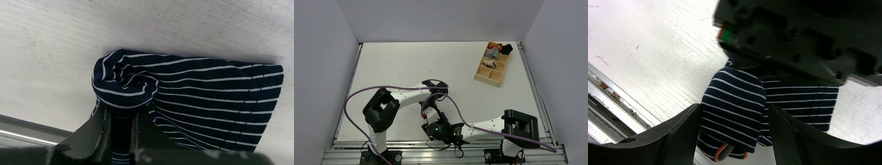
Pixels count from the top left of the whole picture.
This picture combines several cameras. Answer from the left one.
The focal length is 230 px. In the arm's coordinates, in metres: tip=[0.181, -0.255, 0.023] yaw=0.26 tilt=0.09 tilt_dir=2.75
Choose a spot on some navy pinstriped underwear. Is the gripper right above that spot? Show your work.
Navy pinstriped underwear: pixel (208, 98)
Going straight down, the gripper lands at: (129, 85)
Offset right in the picture ≈ 0.050 m
Offset up in the picture ≈ 0.005 m, after correcting for the viewing angle (in raw pixels, the point is below the landing spot)
Picture right, in the arm's axes = (cos(yaw), sin(yaw)) = (cos(0.26), sin(0.26)) = (0.966, 0.257)
Picture up, in the arm's axes = (-sin(yaw), cos(yaw)) = (-0.257, 0.966)
Move = offset right × picture right + offset up × picture up = 0.050 × (0.966, 0.257) + 0.005 × (-0.257, 0.966) = (0.047, 0.018) m
Target = tip + move = (0.181, -0.255) + (0.047, 0.018) = (0.228, -0.237) m
Distance to move = √(0.047² + 0.018²) = 0.050 m
Lined up (within 0.02 m)? 0.050 ≥ 0.02, so no
